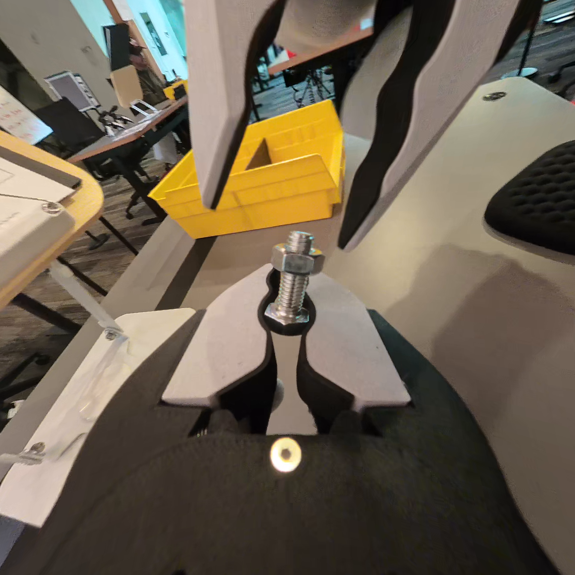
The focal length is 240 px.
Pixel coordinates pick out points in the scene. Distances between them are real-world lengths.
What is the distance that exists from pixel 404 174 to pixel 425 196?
322 mm

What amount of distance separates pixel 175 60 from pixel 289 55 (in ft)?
17.549

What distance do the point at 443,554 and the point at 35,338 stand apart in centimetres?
255.4

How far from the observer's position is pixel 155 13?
4.699 meters

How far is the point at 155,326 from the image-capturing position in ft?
1.085

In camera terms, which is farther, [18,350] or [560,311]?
[18,350]

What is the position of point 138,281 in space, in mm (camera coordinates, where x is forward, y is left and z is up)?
(426, 263, 11)

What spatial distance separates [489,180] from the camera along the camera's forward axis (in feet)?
1.051

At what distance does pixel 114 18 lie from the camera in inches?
119.87

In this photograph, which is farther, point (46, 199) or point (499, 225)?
point (499, 225)

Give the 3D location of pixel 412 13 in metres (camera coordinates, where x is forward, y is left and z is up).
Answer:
(0.071, -0.037, 0.080)

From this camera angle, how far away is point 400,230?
0.311 m

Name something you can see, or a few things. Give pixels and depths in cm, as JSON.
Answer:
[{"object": "hex nut", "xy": [298, 262], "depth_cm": 7.8}, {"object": "silver bolt", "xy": [292, 290], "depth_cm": 8.4}, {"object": "black padded cushion", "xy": [535, 199], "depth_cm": 25.2}, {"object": "yellow bin", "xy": [264, 193], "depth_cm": 34.7}, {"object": "grey table", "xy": [435, 311], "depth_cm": 22.9}]

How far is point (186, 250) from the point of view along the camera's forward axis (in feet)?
1.465

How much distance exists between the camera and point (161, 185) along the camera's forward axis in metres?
0.407

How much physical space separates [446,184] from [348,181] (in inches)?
5.93

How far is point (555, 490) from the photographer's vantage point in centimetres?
14.0

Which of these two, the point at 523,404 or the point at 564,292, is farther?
the point at 564,292
